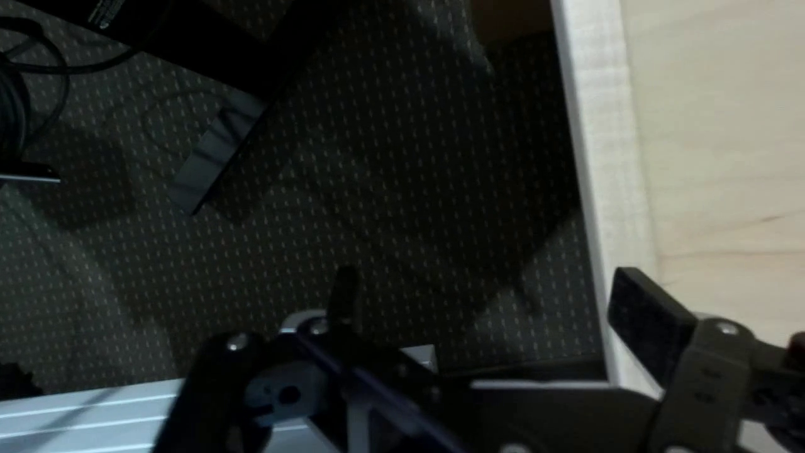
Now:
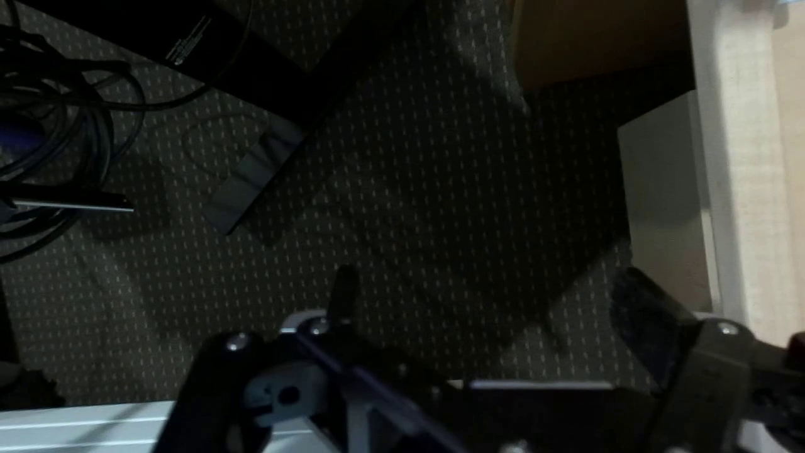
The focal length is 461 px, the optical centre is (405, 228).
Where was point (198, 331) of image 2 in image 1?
[172, 314]
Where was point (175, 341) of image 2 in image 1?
[150, 325]
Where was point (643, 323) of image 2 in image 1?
on the gripper
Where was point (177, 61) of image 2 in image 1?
[102, 25]
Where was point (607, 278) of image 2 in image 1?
[579, 239]
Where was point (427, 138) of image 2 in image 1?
[391, 104]
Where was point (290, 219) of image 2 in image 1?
[257, 195]
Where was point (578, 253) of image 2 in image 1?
[548, 214]
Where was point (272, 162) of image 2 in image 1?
[232, 137]
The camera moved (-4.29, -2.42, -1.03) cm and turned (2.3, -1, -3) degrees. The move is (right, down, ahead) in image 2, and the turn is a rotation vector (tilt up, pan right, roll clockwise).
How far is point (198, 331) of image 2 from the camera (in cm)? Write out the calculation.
Same point in image 1: (172, 314)
Lens distortion: small
Without the rotation = (172, 314) rotated by (-2.3, 1, 3) degrees = (176, 320)
Parallax in x = 176 - 198 = -22 px
Pixels from centre = 176 - 405 = -229 px
Depth = (focal length * move right - pixels from centre * move ahead) / parallax = (461 * (-4.29) - (-229) * (-1.03)) / (-22) = (-1977.69 - 235.87) / (-22) = -2213.56 / (-22) = 100.6 cm
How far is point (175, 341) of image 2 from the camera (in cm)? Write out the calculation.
Same point in image 1: (150, 325)
Lens distortion: small
Without the rotation = (150, 325) rotated by (-2.3, 1, 3) degrees = (153, 330)
Parallax in x = 153 - 175 = -22 px
Pixels from centre = 153 - 405 = -252 px
Depth = (focal length * move right - pixels from centre * move ahead) / parallax = (461 * (-4.29) - (-252) * (-1.03)) / (-22) = (-1977.69 - 259.56) / (-22) = -2237.25 / (-22) = 101.7 cm
